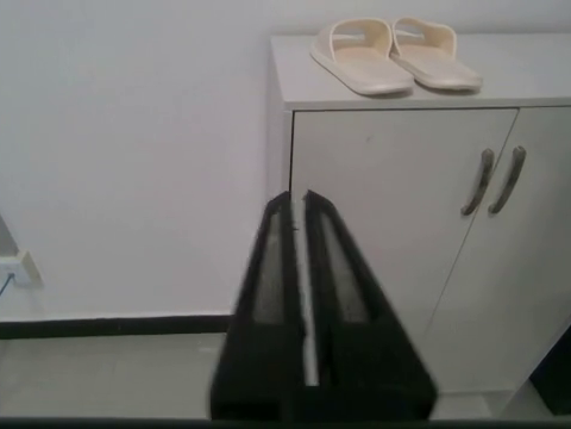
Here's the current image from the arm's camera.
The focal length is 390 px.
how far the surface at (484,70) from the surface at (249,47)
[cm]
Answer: 38.9 cm.
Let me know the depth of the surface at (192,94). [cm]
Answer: 73.8 cm.
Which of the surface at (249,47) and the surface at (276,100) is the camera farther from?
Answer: The surface at (249,47).
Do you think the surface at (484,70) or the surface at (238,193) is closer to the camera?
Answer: The surface at (484,70).
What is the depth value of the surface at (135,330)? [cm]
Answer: 109.0 cm.
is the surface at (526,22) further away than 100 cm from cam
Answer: No.
